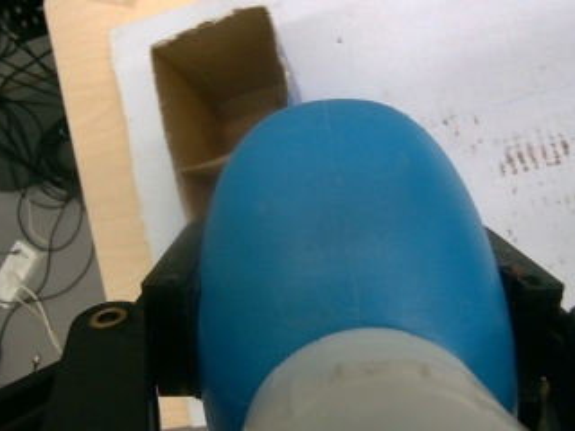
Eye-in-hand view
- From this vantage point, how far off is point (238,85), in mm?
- Looks like 425 mm.
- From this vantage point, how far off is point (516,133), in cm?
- The depth is 41.1 cm.
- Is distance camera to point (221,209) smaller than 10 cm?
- yes
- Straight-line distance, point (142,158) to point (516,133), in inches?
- Around 17.0 in, point to point.
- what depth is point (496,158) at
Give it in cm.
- Point (496,158) sits about 41.4 cm away.
